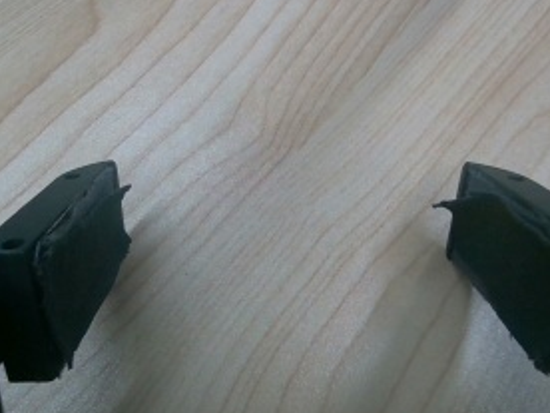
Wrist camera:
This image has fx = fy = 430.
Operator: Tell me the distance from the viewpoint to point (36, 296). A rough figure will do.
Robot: 0.06 meters
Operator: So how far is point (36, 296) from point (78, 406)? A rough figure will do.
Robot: 0.04 meters
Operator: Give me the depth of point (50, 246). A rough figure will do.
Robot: 0.06 meters
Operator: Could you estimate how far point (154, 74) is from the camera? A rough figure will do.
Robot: 0.12 meters
